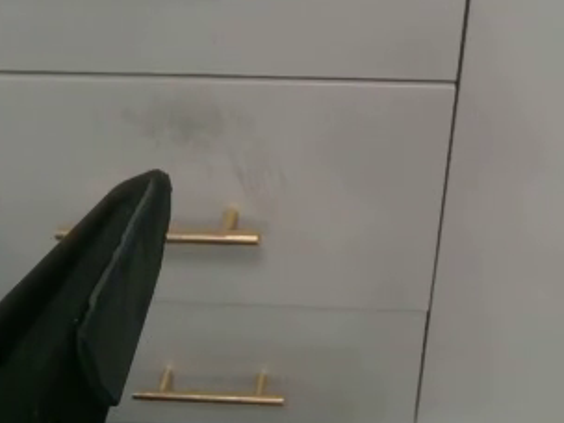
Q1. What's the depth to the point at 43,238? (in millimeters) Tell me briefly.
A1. It's roughly 512 mm from the lens.

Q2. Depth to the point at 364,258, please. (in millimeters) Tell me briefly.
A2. It's 487 mm away.

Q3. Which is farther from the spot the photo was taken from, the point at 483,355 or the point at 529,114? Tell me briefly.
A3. The point at 483,355, I'd say.

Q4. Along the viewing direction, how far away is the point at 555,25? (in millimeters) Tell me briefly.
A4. Depth: 327 mm.

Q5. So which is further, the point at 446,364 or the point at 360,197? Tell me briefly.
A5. That would be the point at 446,364.

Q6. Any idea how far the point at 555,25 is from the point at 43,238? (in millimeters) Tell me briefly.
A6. About 412 mm, straight-line.

